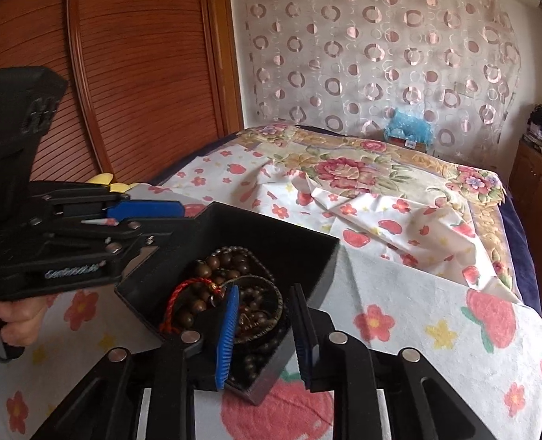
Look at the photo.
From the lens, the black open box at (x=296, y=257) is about 19.8 centimeters away.
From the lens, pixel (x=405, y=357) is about 6.3 centimeters away.
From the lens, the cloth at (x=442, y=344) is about 14.4 centimeters away.
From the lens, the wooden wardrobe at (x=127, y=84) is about 70.9 centimeters away.
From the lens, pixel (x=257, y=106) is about 208.0 centimeters away.
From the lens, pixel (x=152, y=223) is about 13.1 centimeters away.
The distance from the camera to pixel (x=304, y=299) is 10.6 centimeters.
